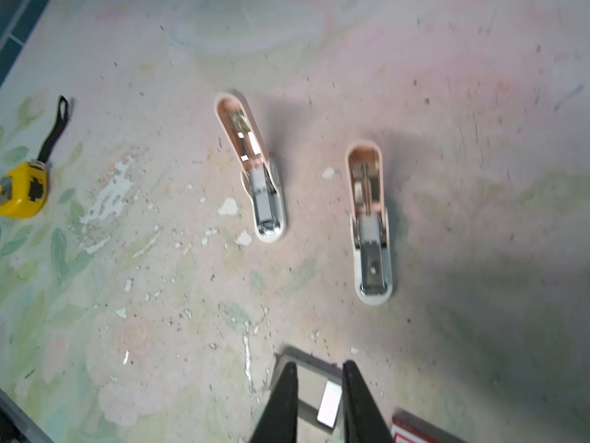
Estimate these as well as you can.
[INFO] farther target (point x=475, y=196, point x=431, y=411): Point x=475, y=196
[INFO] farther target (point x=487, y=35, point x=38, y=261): Point x=38, y=261
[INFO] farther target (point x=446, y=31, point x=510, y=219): Point x=446, y=31
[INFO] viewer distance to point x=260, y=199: 8.5 inches
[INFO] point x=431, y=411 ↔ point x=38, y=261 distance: 16.6 inches
